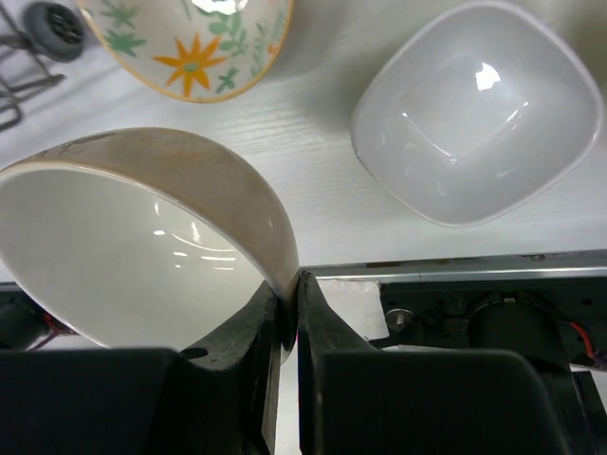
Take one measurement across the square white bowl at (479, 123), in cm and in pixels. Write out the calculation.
Physical size ≈ 10.3 cm
Edge pixels: (404, 45), (545, 186)
Size in pixels = √((545 - 404)² + (186 - 45)²) = 199 px
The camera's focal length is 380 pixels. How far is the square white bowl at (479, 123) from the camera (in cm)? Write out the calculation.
Distance = focal length · physical size / size in pixels = 380 · 10.3 / 199 = 19.7 cm
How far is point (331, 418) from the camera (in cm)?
3.0
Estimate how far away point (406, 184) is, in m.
0.23
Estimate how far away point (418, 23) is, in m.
0.20
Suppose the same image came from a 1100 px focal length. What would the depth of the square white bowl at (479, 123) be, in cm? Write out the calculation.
Distance = focal length · physical size / size in pixels = 1100 · 10.3 / 199 = 56.9 cm
